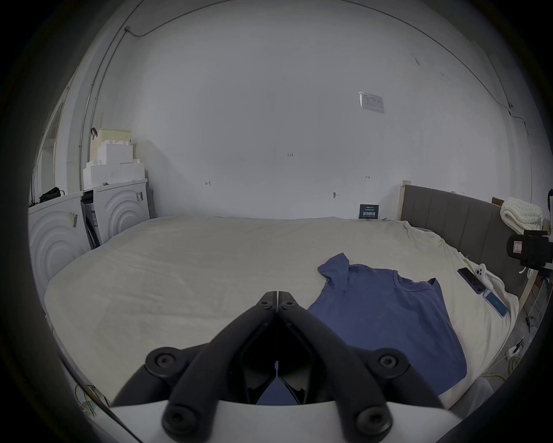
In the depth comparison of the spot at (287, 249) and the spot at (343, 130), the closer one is the spot at (287, 249).
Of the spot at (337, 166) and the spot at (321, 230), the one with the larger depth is the spot at (337, 166).
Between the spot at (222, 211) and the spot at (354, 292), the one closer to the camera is the spot at (354, 292).
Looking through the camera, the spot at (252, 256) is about 605 mm away.
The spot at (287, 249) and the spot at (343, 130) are 973 mm apart.
